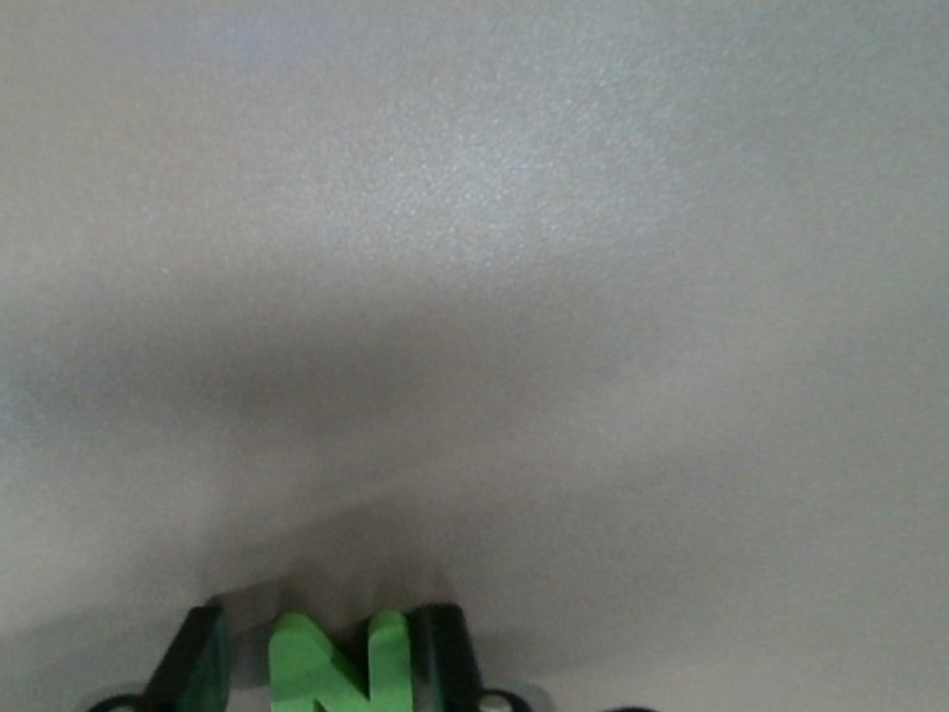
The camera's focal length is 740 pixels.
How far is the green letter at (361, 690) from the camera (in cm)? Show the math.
Actual span ≈ 2.8 cm
Edge pixels: (272, 694), (411, 689)
Span in the image = √((411 - 272)² + (694 - 689)²) = 139 px
Depth = focal length · actual span / span in the image = 740 · 2.8 / 139 = 14.9 cm
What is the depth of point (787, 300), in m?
0.142
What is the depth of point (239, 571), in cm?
15.2
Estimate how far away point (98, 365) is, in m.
0.147
